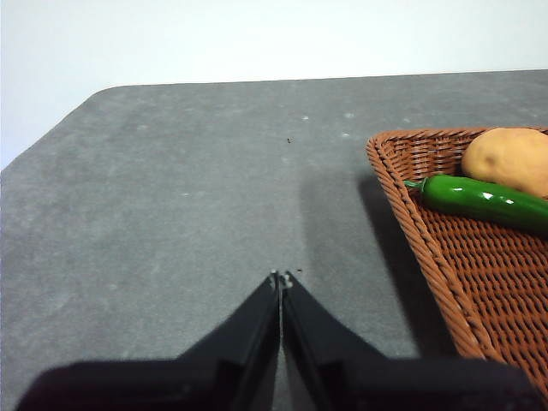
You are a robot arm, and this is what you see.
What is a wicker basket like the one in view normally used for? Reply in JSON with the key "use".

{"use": "holding and carrying items such as food"}

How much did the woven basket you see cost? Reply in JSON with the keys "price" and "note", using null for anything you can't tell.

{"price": null, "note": "The photo doesn't show what the basket cost, so I can't tell."}

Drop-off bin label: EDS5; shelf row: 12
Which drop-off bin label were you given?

EDS5

How much greater is the camera distance to the spot at pixel (11, 262) than to the spot at pixel (384, 314)? Write numbers in words.

fifty-six millimetres

Is the yellow-orange potato at (509, 157) nearer to the camera than the wicker basket at (411, 215), or the other way round?

the wicker basket

Camera distance of the spot at pixel (297, 217)? Write numbers in words.

three hundred sixty-two millimetres

From the yellow-orange potato at (509, 157), how far is the dark green cucumber at (479, 199)? Write numbers in words.

forty-one millimetres

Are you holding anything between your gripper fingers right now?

No, nothing.

